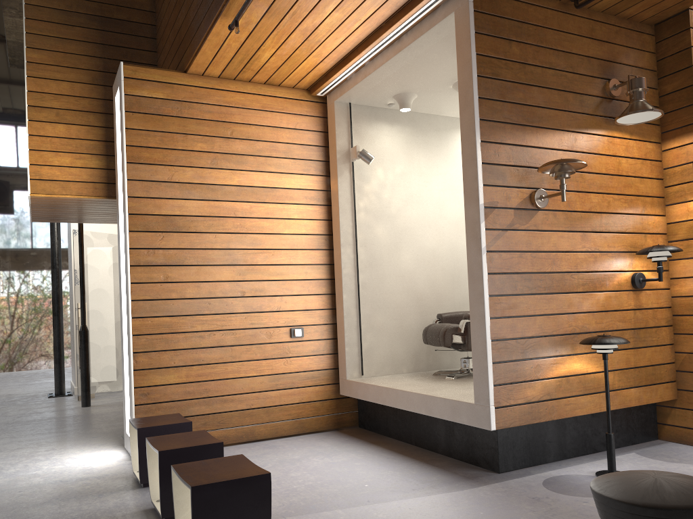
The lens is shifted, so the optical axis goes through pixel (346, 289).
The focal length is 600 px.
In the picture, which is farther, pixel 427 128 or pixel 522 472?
pixel 427 128

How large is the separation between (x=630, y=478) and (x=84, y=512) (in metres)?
3.08

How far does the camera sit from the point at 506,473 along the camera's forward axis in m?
3.78

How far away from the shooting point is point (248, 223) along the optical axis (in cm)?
506

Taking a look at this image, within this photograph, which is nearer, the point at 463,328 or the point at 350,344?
the point at 463,328

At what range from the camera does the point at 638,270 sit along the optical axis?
424 cm

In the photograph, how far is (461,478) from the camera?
373 centimetres

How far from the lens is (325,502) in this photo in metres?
3.37

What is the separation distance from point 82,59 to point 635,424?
571cm

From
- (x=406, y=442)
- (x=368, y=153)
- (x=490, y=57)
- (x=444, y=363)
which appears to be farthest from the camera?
(x=444, y=363)

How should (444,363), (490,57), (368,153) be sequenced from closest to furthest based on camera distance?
(490,57) < (368,153) < (444,363)

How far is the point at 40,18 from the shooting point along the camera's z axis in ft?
18.0

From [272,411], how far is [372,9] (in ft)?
10.5

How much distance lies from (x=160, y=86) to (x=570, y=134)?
10.3 ft

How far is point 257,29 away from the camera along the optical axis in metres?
4.19

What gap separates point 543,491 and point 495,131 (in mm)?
2143

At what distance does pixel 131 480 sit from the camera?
13.2ft

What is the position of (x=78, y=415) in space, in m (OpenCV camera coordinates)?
(-3.08, 1.45, 6.87)

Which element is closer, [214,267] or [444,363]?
[214,267]

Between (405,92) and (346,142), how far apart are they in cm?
66

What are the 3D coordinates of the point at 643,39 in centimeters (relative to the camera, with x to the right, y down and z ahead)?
(216, -182, 436)

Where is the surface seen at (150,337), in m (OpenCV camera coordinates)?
(-1.52, 0.37, 4.66)

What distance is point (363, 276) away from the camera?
5340 mm
